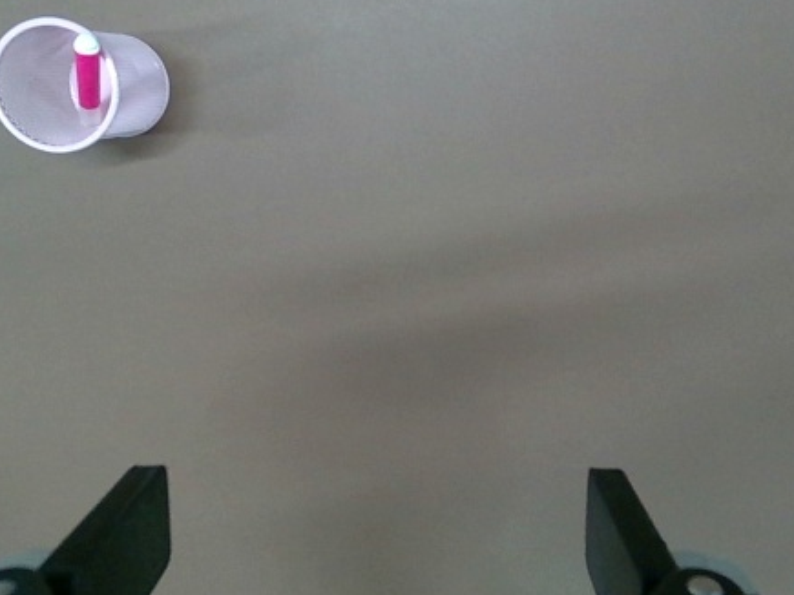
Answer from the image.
left or right for the cup @ (143, 90)
left
Please estimate the fingertips' distance from the marker @ (86, 73). [centimetres]
41.8 cm
Should the arm shift up or down, in the image from its camera, to be aimed at the cup @ (143, 90)?
up
